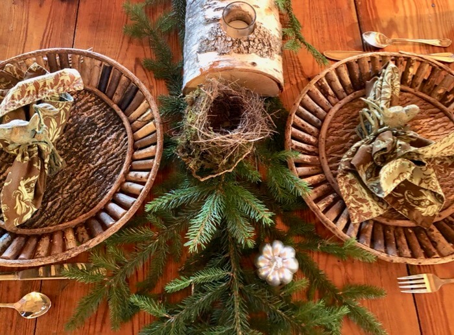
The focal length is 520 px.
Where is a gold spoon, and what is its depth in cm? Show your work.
Position in the image: (387, 41)
Edges: (362, 38), (450, 43)
Span in pixels = sqrt((450 - 362)^2 + (43 - 38)^2) = 88 px
Actual span ≈ 16.0 cm
Depth = focal length * actual span / span in pixels = 520 * 16.0 / 88 = 94.5 cm
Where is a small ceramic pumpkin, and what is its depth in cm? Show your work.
Position in the image: (276, 263)
Edges: (275, 240), (277, 285)
Span in pixels = sqrt((277 - 275)^2 + (285 - 240)^2) = 45 px
Actual span ≈ 6.4 cm
Depth = focal length * actual span / span in pixels = 520 * 6.4 / 45 = 74.0 cm
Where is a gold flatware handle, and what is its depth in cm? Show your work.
Position in the image: (425, 41)
Edges: (389, 39), (450, 43)
Span in pixels = sqrt((450 - 389)^2 + (43 - 39)^2) = 61 px
Actual span ≈ 11.1 cm
Depth = focal length * actual span / span in pixels = 520 * 11.1 / 61 = 94.6 cm
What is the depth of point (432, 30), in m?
0.98
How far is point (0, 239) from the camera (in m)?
0.75
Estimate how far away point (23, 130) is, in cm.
69.9
